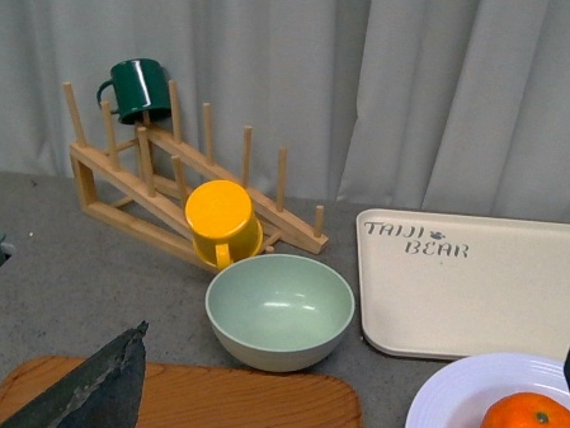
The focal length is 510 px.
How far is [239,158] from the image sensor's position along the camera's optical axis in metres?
0.74

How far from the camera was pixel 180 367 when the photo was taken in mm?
444

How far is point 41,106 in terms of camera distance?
0.77 m

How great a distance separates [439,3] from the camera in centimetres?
62.1

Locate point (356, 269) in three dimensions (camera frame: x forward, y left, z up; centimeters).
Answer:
(60.9, -8.6, -6.8)

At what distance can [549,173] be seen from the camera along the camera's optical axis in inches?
27.36

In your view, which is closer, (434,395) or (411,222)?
(434,395)

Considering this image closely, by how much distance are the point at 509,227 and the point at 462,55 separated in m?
0.25

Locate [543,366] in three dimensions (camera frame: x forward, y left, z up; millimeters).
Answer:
(433, -232, -136)

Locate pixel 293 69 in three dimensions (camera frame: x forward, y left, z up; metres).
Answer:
(0.667, -0.012, 0.184)

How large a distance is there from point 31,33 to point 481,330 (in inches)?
27.16

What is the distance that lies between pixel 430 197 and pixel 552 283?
0.20 metres

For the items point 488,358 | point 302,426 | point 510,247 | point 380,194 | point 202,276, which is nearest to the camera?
point 302,426

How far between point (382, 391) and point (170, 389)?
0.19m

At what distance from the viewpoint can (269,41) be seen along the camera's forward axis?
2.166 ft

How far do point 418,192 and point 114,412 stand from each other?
2.283 ft

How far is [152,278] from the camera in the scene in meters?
0.58

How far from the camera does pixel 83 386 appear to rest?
0.258 ft

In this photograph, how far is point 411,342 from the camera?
1.621 feet

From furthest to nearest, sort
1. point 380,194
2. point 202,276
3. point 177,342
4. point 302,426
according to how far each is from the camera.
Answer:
1. point 380,194
2. point 202,276
3. point 177,342
4. point 302,426

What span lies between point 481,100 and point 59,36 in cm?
55.7

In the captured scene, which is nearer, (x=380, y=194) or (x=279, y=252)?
(x=279, y=252)
